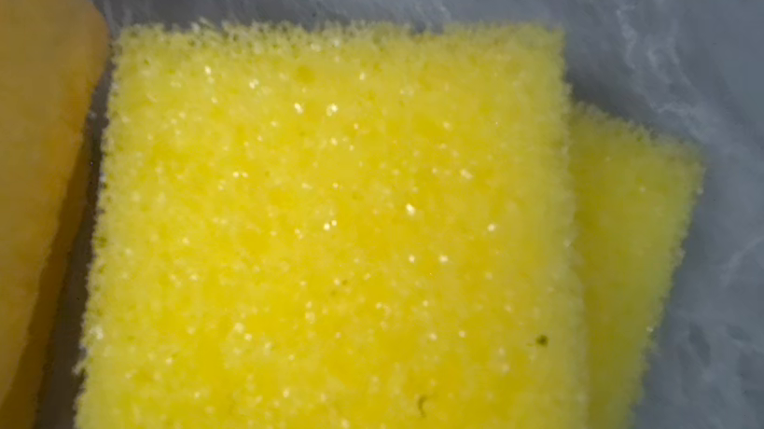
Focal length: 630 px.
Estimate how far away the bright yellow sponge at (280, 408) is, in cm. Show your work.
Real span ~ 6.6 cm
Endpoints: (77, 408), (582, 408)
Span in pixels = 582 - 77 = 505 px
Distance from the camera = focal length * real span / span in pixels = 630 * 6.6 / 505 = 8.2 cm
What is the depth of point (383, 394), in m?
0.082
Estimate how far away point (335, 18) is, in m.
0.145
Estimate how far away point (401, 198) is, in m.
0.088
